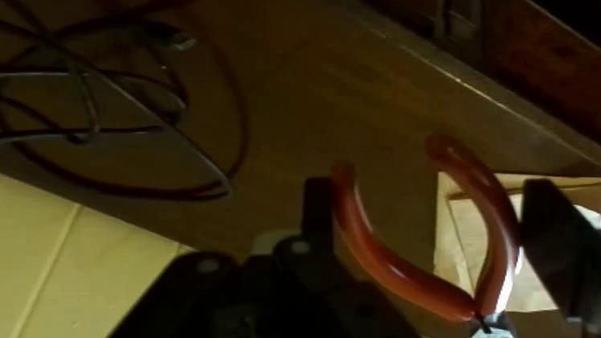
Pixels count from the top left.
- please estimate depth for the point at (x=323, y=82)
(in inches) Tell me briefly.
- Depth: 12.0in.
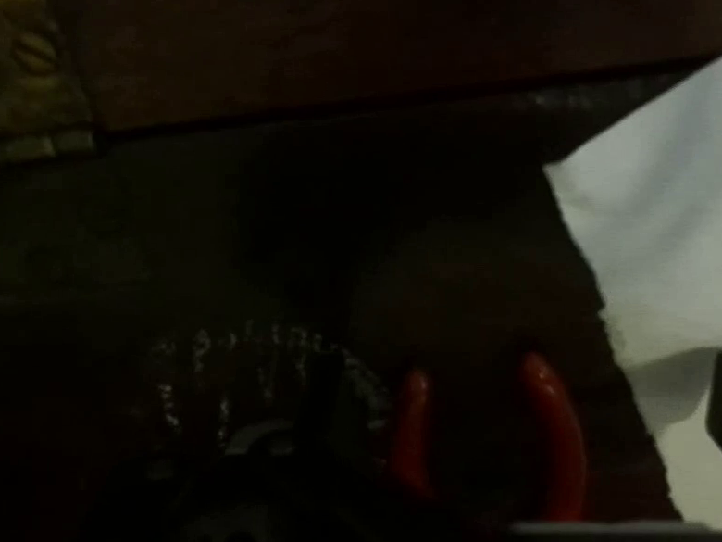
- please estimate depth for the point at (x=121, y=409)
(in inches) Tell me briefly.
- Depth: 6.6in.
